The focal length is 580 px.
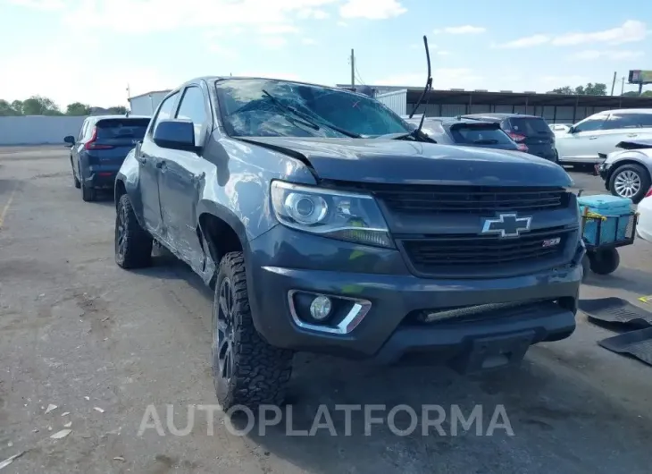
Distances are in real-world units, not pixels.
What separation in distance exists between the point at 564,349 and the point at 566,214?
149 cm

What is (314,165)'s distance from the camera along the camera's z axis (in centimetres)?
251

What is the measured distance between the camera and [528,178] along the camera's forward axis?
2805mm

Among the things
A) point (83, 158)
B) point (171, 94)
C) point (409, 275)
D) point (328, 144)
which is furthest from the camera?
point (83, 158)

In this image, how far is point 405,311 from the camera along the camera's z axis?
2443 mm

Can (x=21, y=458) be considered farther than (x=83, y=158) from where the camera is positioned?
No

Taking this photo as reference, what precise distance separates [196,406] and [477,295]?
1.64m

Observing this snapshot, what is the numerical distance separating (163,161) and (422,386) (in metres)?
2.43

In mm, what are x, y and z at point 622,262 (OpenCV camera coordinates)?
(3434, 294, 6703)

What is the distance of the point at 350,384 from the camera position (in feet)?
11.3

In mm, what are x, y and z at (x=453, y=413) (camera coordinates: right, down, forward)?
(690, 956, 3141)

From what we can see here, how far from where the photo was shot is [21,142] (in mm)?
53125

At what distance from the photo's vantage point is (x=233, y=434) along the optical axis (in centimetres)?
289

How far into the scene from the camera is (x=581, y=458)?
274cm

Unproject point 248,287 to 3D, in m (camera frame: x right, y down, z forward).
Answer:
(-0.35, 0.23, 2.63)

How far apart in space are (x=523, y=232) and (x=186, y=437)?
1.91m

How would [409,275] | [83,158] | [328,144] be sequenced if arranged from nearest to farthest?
[409,275] < [328,144] < [83,158]

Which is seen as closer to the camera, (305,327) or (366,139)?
(305,327)

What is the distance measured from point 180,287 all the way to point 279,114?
2.30 m

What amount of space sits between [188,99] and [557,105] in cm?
3591

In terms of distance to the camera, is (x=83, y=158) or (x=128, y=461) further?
(x=83, y=158)

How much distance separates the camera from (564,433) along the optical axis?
2.96 metres

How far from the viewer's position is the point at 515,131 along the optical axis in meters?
13.8
